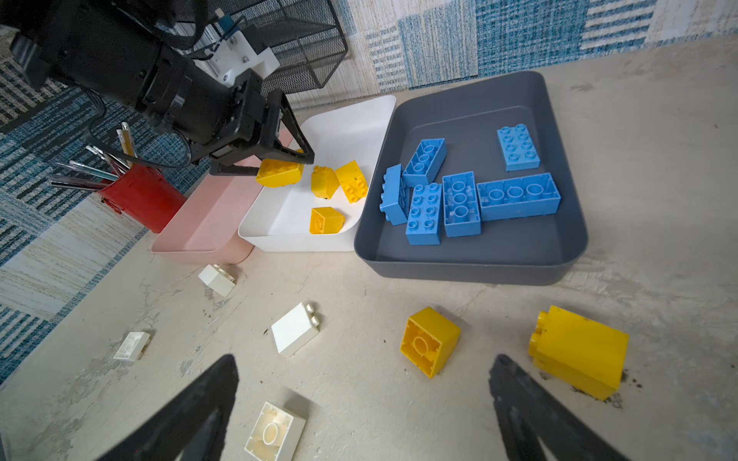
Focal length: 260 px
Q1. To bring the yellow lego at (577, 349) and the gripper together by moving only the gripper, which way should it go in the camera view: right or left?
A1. right

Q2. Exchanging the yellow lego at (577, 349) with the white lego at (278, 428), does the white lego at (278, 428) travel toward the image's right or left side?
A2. right

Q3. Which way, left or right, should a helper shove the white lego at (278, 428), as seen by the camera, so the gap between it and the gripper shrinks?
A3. right

